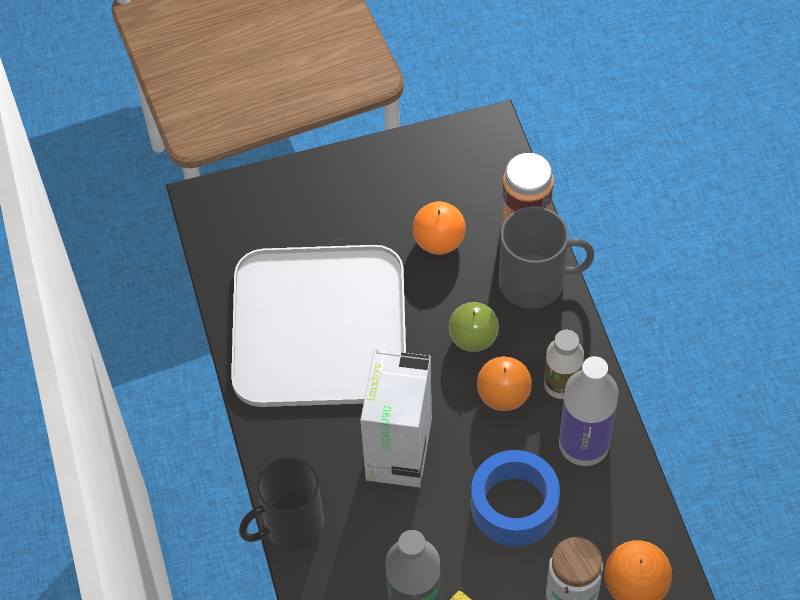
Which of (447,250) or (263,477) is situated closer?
(263,477)

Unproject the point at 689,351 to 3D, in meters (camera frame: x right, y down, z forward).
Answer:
(0.552, 0.098, 3.359)

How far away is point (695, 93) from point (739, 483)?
0.898 m

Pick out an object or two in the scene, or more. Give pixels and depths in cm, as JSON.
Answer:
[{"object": "mug", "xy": [287, 493], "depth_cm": 218.8}]

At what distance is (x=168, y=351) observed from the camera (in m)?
3.386

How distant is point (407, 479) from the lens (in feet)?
7.192

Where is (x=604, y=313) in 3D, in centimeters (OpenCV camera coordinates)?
(39.5, 2.6, 340.7)

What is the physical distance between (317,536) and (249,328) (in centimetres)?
31.7

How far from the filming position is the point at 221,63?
3.163 meters

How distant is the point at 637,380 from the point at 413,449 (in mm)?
1285

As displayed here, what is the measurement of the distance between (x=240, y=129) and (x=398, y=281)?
82.0 cm

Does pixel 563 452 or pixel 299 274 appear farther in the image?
pixel 299 274

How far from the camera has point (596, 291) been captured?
343.4 centimetres

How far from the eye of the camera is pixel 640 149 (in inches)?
142.10

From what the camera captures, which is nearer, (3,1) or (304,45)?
(304,45)

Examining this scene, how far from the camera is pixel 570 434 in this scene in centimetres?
216.4

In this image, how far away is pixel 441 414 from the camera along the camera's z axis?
2260 mm

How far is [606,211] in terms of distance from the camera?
3531 mm
